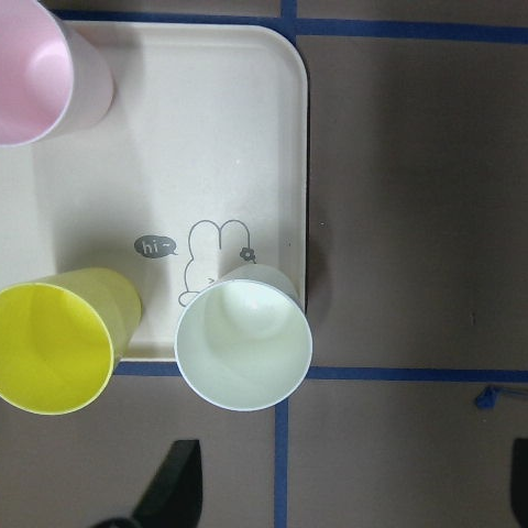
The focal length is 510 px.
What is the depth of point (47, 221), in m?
0.345
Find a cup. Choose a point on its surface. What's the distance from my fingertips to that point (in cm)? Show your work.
Where the fingertips would meet: pixel (361, 449), depth ≈ 16.0 cm
Cup: pixel (51, 336), depth ≈ 32.9 cm
Forward = object depth - fingertip depth = 32.9 - 16.0 = 16.9 cm
Right of the fingertips ≈ -18.7 cm
Down from the fingertips ≈ -1.2 cm
Distance = sqrt(forward^2 + right^2 + down^2) = sqrt(16.9^2 + (-18.7)^2 + (-1.2)^2) = 25.2 cm
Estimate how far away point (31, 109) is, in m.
0.309
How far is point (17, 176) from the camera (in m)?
0.337
